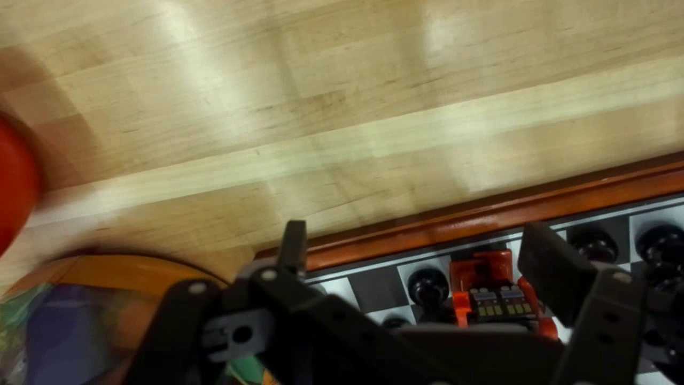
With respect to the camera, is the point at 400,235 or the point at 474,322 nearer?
the point at 474,322

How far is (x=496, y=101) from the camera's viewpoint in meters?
0.262

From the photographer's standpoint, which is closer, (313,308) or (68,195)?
(313,308)

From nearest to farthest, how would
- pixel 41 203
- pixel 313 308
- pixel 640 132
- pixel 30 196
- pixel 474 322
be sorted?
pixel 313 308 < pixel 474 322 < pixel 640 132 < pixel 30 196 < pixel 41 203

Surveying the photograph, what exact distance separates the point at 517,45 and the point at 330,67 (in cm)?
11.9

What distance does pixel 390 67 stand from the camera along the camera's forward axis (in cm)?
25.8

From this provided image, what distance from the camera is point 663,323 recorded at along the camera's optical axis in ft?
0.360

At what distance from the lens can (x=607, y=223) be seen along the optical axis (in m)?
0.264

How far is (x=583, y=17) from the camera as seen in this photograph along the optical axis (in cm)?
23.6

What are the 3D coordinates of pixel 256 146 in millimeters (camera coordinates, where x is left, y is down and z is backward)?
(64, -34, -291)

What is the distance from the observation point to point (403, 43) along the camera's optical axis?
0.820ft

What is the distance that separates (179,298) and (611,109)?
0.919 ft

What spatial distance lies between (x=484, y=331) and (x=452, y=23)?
0.206 m

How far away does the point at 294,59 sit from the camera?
0.855ft

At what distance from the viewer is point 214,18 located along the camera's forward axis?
9.94 inches

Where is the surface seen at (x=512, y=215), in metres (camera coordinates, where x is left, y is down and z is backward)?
(-0.120, 0.016, -0.276)

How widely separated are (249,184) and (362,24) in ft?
0.471

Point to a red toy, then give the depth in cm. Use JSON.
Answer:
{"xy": [492, 289], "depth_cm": 24.6}
